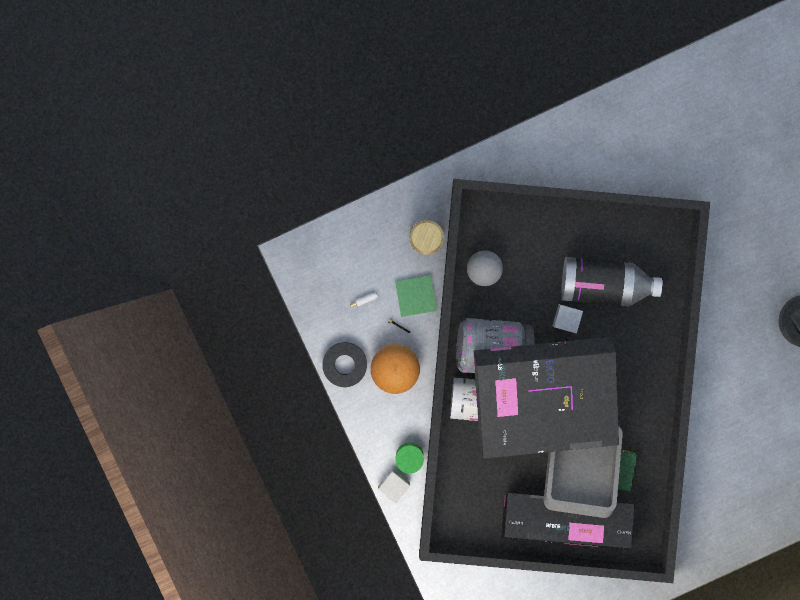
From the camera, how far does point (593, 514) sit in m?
2.932

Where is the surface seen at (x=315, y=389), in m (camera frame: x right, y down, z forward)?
(-0.172, 0.182, 3.835)

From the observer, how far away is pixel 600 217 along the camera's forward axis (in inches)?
118.07

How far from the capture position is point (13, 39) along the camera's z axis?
3.807 metres

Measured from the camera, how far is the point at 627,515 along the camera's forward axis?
9.669ft

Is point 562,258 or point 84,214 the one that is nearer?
point 562,258

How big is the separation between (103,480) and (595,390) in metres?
1.345

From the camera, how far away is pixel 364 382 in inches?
118.65

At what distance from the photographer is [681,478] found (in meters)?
2.944

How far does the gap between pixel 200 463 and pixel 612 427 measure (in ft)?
2.387

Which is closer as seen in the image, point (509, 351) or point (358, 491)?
point (509, 351)

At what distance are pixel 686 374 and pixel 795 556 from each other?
1.446 feet

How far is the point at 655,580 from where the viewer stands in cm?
295.1

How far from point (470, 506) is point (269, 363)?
3.019 feet

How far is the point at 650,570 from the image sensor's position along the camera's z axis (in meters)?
2.969

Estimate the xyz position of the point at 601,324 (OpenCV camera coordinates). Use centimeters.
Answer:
(32.2, 3.9, 300.6)

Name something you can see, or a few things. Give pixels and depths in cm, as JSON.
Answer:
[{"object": "cube", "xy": [567, 318], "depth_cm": 296.9}, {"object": "tray", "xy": [583, 480], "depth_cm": 296.0}]
